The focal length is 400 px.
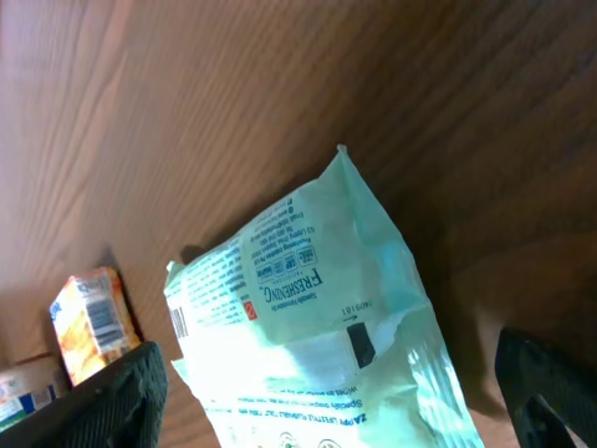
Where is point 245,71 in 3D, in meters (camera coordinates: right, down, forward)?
(-0.017, -0.051, 0.135)

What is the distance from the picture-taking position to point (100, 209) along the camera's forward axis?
0.801 ft

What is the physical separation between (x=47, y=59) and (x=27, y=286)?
0.781 ft

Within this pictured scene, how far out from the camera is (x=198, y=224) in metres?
0.172

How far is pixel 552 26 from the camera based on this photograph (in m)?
0.072

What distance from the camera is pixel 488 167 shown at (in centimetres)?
8.5

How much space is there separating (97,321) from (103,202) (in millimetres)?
67

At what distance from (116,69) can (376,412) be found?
192 mm

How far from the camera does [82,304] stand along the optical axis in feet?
0.754

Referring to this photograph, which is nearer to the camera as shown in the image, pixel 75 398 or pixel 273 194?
pixel 75 398

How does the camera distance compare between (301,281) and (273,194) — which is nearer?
(301,281)

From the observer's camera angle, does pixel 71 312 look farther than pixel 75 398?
Yes

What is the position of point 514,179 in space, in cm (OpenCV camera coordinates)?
(4.6, -0.9, 8.2)

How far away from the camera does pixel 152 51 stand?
0.174 m

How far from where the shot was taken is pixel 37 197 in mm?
328

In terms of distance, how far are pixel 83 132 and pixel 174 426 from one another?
174mm

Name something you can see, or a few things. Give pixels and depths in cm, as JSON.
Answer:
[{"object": "packet", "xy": [309, 311], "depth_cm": 10.2}]

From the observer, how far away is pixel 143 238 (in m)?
0.210
